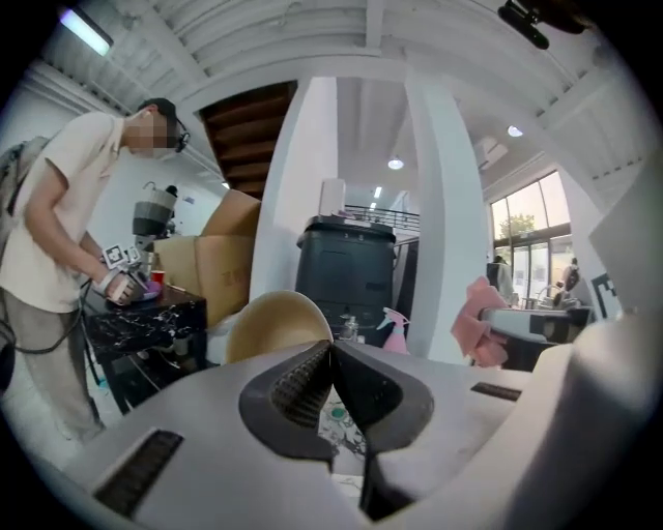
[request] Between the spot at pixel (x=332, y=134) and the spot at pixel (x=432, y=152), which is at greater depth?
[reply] The spot at pixel (x=332, y=134)
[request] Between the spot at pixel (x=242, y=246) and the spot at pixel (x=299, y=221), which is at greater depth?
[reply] The spot at pixel (x=299, y=221)
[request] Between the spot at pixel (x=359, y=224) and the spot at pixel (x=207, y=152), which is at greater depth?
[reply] The spot at pixel (x=207, y=152)
